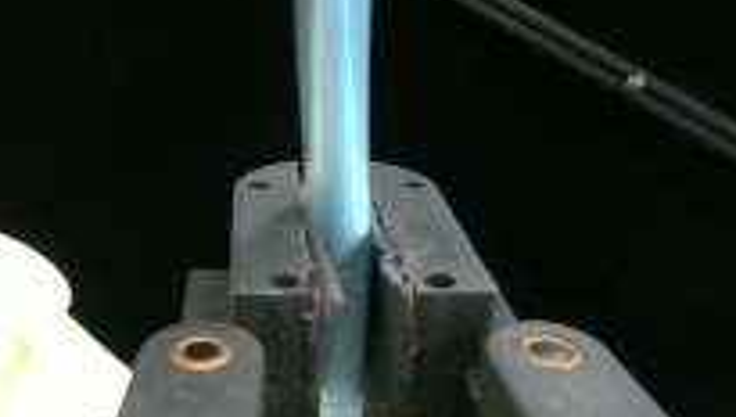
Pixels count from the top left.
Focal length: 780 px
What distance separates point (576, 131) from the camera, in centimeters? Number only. 94.6
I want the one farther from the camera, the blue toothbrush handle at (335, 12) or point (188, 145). point (188, 145)
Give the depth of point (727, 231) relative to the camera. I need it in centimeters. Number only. 92.3
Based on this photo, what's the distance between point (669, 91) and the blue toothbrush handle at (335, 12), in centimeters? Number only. 89.7
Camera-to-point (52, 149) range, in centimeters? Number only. 113.7
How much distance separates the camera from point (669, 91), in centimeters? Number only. 91.4
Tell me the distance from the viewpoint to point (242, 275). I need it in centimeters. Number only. 8.1
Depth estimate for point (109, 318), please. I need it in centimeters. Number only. 114.1
